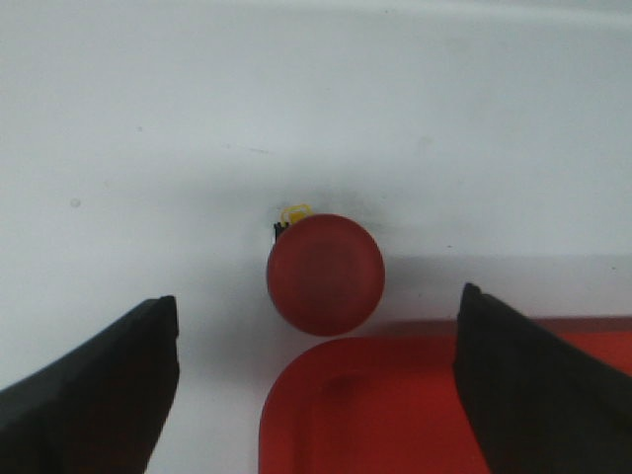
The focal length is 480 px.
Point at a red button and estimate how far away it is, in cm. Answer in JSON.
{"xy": [326, 264], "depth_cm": 15.8}
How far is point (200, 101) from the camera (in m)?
0.23
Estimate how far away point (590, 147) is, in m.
0.26
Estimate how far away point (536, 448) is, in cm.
8.0
